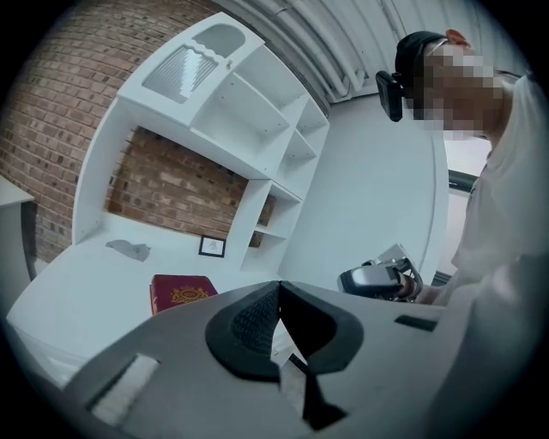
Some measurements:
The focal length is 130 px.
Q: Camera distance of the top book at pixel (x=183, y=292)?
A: About 24.7 cm.
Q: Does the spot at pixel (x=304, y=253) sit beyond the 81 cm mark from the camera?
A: Yep.
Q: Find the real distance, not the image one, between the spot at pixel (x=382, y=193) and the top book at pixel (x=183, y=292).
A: About 116.2 cm.
